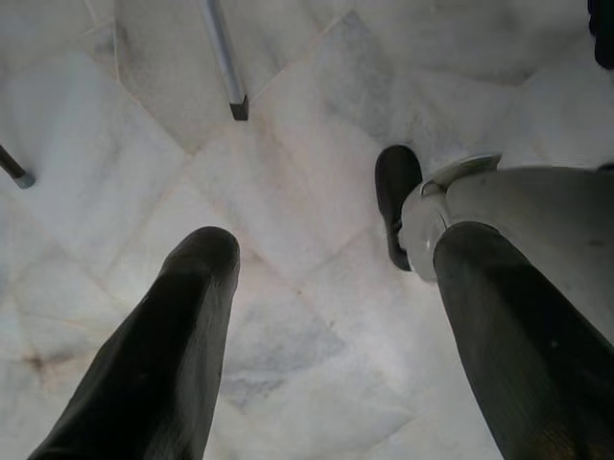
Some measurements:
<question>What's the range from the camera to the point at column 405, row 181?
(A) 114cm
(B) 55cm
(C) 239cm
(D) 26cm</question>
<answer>B</answer>
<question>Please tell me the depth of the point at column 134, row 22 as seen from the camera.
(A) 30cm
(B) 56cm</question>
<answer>B</answer>
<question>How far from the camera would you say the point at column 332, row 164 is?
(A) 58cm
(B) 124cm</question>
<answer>A</answer>
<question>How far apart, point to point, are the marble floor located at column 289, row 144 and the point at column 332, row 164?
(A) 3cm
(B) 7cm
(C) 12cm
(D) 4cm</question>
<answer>B</answer>
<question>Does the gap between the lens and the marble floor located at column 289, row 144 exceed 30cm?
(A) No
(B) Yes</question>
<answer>B</answer>
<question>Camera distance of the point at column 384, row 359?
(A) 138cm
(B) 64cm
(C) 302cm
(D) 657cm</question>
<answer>B</answer>
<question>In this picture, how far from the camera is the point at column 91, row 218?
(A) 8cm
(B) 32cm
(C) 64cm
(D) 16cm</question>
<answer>C</answer>
